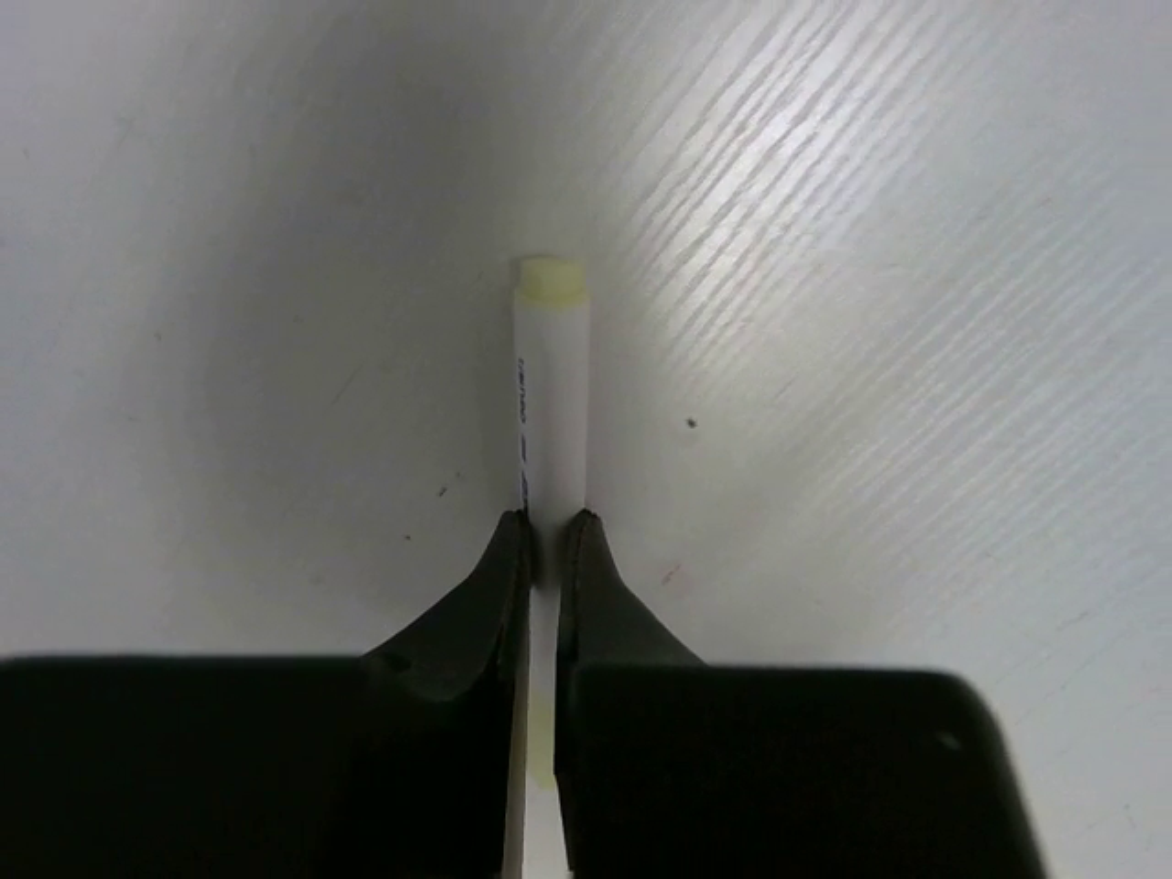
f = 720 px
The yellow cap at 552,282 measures 1.1 cm across.
